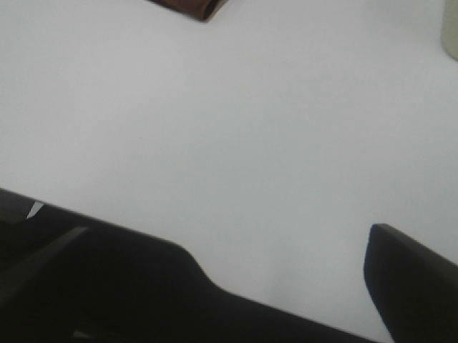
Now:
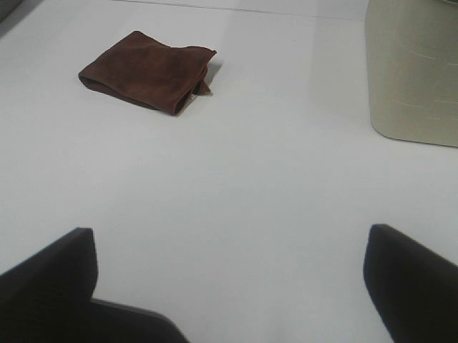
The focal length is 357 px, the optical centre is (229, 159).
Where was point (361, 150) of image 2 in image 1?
[423, 77]
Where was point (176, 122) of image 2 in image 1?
[204, 31]
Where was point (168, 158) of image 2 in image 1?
[193, 75]
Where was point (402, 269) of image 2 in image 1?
on the gripper
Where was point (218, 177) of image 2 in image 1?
[248, 101]
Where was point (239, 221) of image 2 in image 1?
[267, 154]
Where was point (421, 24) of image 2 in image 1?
out of view
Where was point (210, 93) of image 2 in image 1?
out of view
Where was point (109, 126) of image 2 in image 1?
[128, 31]
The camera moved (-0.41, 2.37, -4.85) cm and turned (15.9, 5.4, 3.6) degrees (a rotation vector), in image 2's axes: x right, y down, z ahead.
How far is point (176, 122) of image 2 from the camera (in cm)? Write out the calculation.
Match in image 1: (204, 31)
Lens distortion: small
Without the rotation = (204, 31) rotated by (-15.9, -5.4, -3.6) degrees = (167, 137)
Parallax in y = 137 - 122 = 15 px
Pixels from centre = 137 - 159 = -22 px
Depth = (focal length × move down - pixels from centre × move ahead) / parallax = (357 × 2.37 - (-22) × (-4.85)) / 15 = (846.09 - 106.7) / 15 = 739.39 / 15 = 49.3 cm
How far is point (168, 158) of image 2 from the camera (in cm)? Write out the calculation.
Match in image 1: (193, 75)
Lens distortion: small
Without the rotation = (193, 75) rotated by (-15.9, -5.4, -3.6) degrees = (158, 179)
Parallax in y = 179 - 158 = 21 px
Pixels from centre = 179 - 159 = 20 px
Depth = (focal length × move down - pixels from centre × move ahead) / parallax = (357 × 2.37 - 20 × (-4.85)) / 21 = (846.09 - (-97)) / 21 = 943.09 / 21 = 44.9 cm
